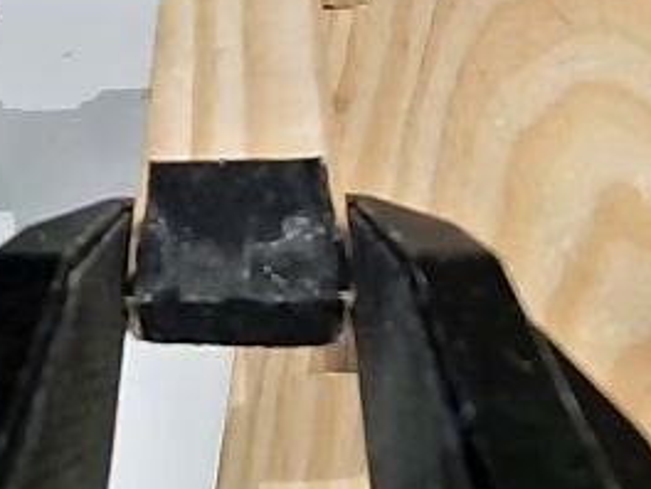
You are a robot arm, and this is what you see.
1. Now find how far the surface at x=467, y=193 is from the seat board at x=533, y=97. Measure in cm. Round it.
About 4 cm
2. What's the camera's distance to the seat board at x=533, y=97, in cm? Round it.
About 21 cm
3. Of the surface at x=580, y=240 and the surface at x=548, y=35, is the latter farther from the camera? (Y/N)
Y
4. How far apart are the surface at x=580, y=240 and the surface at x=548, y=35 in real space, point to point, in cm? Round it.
About 7 cm
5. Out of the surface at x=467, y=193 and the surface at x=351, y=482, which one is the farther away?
The surface at x=467, y=193
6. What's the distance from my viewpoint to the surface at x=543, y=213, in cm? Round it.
About 19 cm
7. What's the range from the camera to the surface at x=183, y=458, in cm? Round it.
About 20 cm
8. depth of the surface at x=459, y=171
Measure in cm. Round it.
About 20 cm
